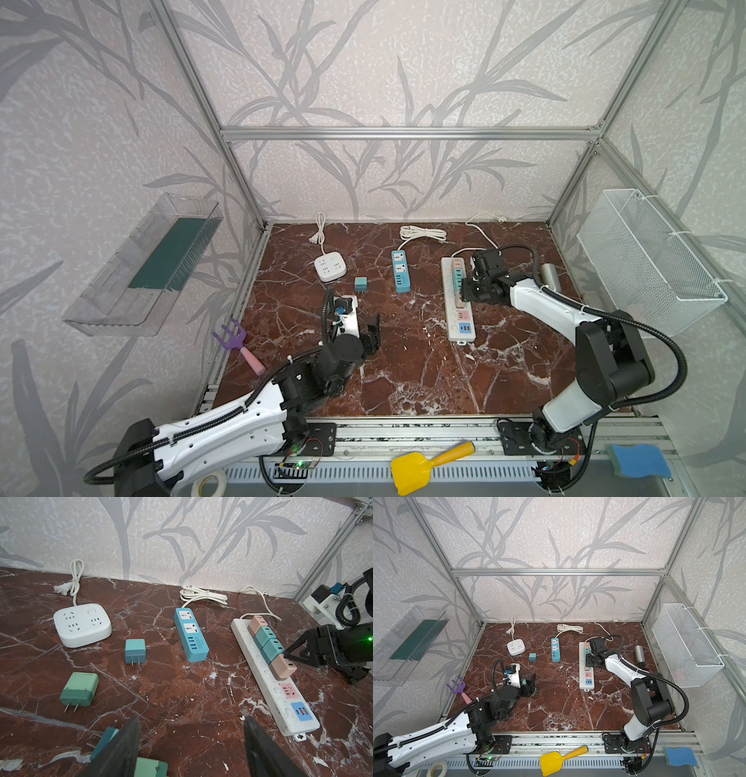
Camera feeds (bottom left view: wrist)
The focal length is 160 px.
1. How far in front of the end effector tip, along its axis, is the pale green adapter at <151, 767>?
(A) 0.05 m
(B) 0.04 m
A
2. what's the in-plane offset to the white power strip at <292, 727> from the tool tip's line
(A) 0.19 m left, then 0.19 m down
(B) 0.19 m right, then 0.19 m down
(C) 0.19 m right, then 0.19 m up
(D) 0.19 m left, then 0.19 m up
B
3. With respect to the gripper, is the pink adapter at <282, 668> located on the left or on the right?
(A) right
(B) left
A
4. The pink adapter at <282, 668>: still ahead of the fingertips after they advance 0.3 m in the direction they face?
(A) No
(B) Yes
A
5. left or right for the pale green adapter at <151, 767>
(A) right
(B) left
B
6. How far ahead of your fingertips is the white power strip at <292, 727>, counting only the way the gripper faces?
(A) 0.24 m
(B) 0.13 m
B
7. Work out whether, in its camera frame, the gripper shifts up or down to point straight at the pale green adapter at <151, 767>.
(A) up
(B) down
B
